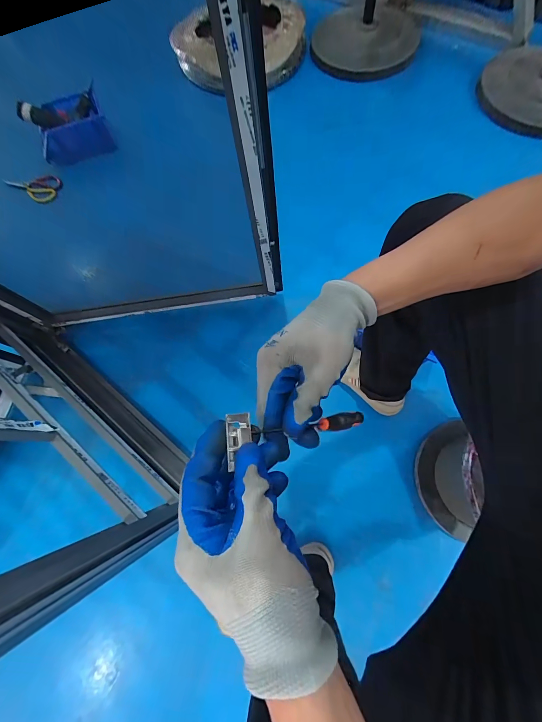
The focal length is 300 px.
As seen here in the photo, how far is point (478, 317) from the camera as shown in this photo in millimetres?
335

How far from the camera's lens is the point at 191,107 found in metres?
1.062

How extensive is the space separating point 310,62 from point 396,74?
322 millimetres

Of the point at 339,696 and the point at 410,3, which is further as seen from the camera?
the point at 410,3

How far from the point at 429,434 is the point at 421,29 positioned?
4.403ft

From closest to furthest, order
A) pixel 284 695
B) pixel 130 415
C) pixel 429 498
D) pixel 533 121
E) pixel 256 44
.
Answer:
pixel 284 695
pixel 256 44
pixel 429 498
pixel 130 415
pixel 533 121

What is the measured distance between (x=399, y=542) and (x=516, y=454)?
1.399 feet

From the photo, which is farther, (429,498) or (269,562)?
(429,498)

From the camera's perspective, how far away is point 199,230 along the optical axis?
1241 millimetres

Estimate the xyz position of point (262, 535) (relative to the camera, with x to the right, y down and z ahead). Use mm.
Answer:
(-5, 110, 189)

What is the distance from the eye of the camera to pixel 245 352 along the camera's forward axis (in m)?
0.806

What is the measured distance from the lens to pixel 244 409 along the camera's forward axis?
30.77 inches

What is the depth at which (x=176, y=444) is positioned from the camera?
755mm

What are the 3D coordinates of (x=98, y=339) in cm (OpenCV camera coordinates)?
(-49.2, -6.0, 86.1)

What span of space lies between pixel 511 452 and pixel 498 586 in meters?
0.146

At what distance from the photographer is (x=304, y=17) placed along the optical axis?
3.460 ft

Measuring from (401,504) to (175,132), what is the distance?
4.865ft

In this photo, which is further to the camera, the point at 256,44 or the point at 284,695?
the point at 256,44

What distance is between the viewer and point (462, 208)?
289 millimetres

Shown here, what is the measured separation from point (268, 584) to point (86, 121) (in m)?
1.340

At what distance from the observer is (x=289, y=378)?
260 millimetres

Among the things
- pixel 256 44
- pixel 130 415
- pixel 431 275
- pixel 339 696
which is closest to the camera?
pixel 339 696

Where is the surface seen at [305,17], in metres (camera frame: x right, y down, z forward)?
(0.120, -1.196, 1.048)
